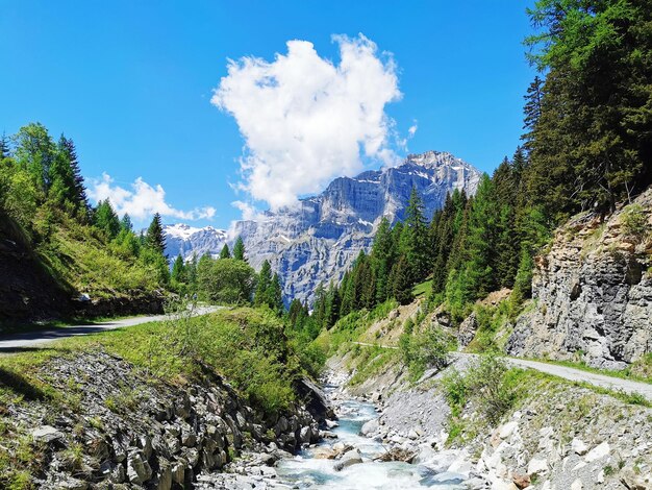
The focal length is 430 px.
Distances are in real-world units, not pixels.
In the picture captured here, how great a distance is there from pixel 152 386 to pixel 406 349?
3067 cm

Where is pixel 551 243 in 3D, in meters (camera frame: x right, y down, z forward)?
(18.81, -0.13, 35.59)

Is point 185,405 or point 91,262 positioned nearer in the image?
point 185,405

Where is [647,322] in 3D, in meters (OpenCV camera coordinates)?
(17.05, 4.12, 22.64)

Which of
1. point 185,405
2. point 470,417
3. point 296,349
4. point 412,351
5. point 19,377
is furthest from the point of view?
point 296,349

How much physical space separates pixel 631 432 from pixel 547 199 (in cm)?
2776

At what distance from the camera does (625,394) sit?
1523cm

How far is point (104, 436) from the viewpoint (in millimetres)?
11617

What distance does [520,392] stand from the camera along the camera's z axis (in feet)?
69.8

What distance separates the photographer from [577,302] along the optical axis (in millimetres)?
29000

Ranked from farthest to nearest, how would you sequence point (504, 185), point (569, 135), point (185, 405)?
point (504, 185) → point (569, 135) → point (185, 405)

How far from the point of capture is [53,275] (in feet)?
107

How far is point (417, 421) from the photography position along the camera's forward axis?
1155 inches

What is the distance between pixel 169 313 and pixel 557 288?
28.6m

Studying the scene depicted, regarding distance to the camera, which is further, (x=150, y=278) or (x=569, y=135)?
(x=150, y=278)

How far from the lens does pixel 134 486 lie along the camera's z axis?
11336 millimetres

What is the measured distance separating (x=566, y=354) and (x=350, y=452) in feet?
56.1

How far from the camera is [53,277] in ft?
105

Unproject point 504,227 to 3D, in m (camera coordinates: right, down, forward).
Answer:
(24.46, -2.35, 58.44)

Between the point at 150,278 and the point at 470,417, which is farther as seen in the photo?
the point at 150,278

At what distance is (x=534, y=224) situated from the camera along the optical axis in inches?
1614

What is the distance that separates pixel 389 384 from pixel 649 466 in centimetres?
3878

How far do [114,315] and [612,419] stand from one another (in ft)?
119
